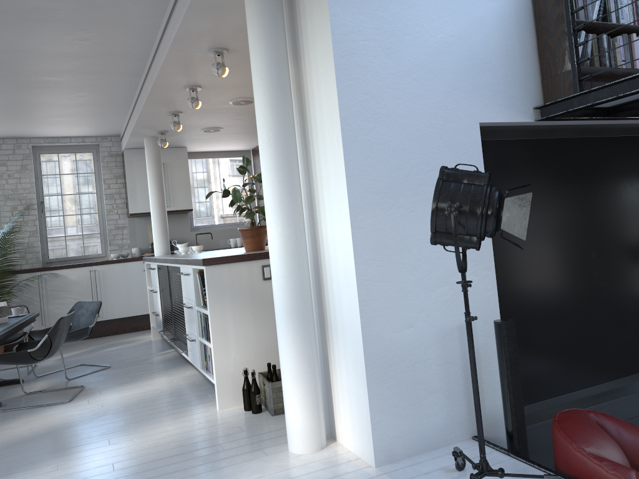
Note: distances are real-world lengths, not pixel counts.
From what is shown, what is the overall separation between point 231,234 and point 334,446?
708 cm

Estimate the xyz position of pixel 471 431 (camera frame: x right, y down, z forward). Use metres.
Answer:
(0.91, 1.28, 3.30)

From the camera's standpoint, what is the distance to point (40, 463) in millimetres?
3591

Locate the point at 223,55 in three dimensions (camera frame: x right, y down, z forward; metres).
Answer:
(-0.86, -1.45, 4.95)

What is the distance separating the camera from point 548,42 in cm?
362

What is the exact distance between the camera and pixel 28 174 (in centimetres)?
892

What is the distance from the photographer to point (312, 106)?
3.39 meters

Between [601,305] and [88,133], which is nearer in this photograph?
[601,305]

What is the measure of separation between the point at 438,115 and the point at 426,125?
0.37 feet

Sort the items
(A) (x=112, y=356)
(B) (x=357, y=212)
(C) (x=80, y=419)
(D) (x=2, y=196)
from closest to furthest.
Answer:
(B) (x=357, y=212)
(C) (x=80, y=419)
(A) (x=112, y=356)
(D) (x=2, y=196)

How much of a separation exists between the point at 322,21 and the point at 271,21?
0.39 meters

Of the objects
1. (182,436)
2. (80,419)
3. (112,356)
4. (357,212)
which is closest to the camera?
(357,212)

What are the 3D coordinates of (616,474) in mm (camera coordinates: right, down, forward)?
(1378, 1194, 2568)

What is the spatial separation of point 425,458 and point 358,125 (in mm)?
1905

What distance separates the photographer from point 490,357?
3388 mm

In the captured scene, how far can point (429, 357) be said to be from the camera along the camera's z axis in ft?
10.5

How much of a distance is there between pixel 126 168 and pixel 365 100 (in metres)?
6.89

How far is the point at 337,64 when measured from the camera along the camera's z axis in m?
3.09

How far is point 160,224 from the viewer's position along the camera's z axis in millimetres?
8340

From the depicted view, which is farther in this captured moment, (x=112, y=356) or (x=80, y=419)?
(x=112, y=356)

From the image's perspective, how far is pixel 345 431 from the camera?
3.34 meters

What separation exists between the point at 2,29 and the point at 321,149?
10.8 ft

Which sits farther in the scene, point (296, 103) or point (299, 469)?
point (296, 103)
